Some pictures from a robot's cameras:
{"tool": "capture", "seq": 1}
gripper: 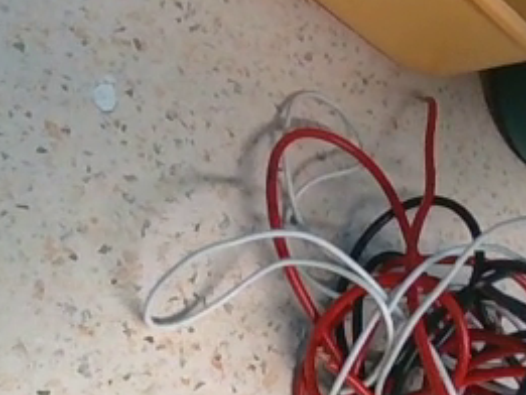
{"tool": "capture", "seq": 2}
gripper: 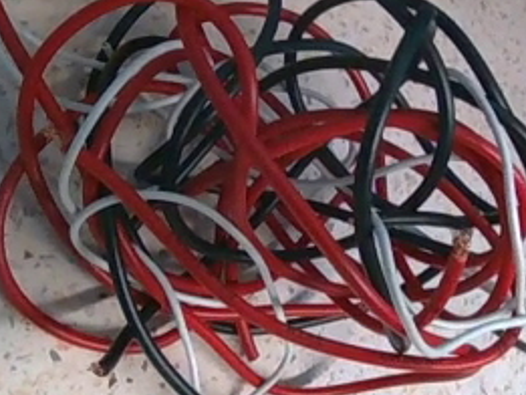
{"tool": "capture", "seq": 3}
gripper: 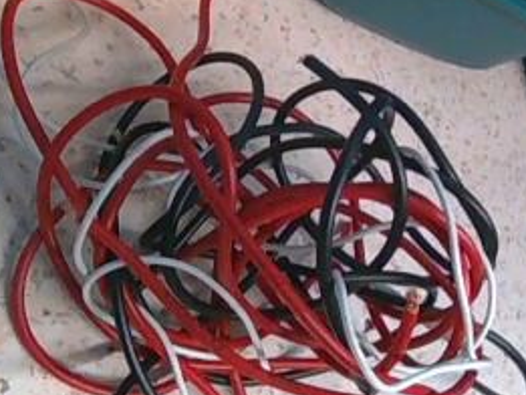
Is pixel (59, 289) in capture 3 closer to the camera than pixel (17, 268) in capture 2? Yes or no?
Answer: No
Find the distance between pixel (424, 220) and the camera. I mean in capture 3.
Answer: 19.5 cm
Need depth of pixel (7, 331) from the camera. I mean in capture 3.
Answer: 20.2 cm
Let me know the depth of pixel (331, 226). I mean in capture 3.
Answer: 16.8 cm
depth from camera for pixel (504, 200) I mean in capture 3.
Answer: 35.0 cm
